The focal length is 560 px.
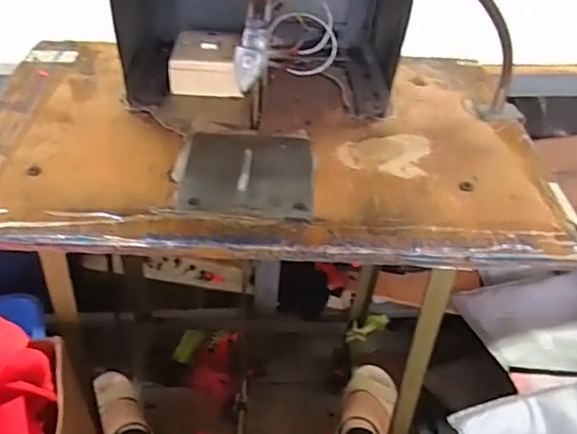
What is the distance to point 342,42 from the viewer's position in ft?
2.513

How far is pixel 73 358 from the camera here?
0.651 meters

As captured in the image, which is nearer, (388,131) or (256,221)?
(256,221)

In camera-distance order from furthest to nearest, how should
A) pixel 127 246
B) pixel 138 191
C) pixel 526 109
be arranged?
pixel 526 109, pixel 138 191, pixel 127 246

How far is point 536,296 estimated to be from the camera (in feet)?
3.602

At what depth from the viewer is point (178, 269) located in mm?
1238

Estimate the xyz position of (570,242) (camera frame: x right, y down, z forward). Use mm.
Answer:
(251, 23, 506)

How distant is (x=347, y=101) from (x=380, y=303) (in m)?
0.629

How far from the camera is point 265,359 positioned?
122.8cm

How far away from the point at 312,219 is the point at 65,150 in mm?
269

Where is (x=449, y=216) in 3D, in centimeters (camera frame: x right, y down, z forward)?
(14.9, -0.1, 52.5)

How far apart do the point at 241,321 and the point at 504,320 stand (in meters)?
0.537

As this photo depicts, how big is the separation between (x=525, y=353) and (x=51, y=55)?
93.4 cm

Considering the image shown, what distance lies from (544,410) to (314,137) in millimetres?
564

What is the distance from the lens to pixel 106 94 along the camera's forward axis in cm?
66.0

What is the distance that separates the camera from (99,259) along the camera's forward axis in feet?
3.050

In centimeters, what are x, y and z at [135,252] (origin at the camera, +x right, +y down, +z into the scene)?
(-13.1, 3.0, 47.9)

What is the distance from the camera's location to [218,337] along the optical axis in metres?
1.238

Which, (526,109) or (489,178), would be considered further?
(526,109)

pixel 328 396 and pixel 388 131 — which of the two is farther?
pixel 328 396

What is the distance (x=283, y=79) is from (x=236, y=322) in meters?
0.664

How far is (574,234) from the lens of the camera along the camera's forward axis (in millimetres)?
514

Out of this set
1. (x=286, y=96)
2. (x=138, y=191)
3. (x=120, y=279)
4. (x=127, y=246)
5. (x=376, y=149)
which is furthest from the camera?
(x=120, y=279)
